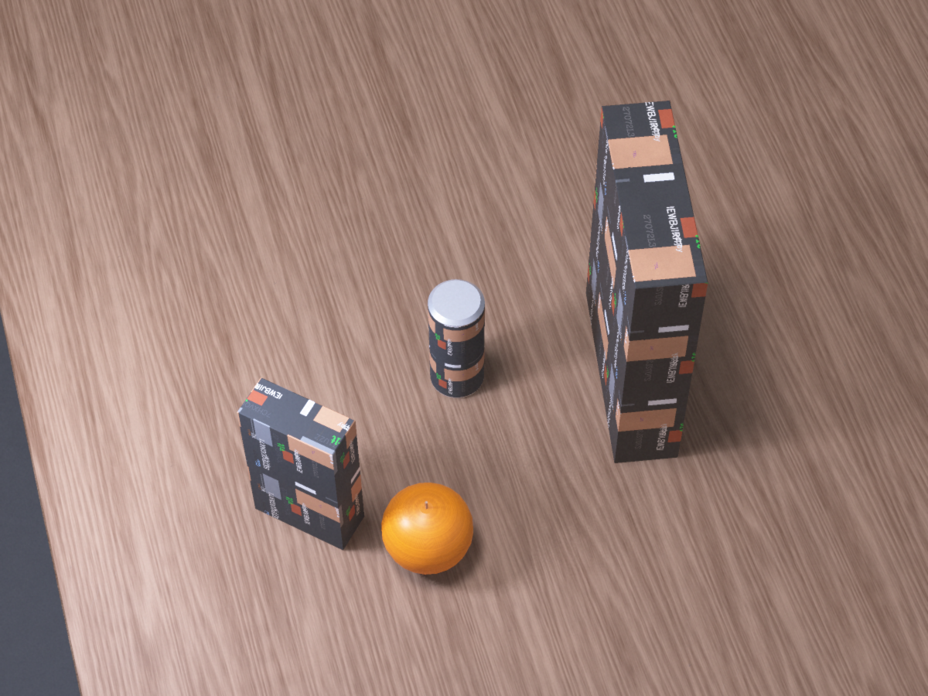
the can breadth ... 0.05 metres.
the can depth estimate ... 1.86 metres.
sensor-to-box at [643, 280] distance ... 1.67 metres.
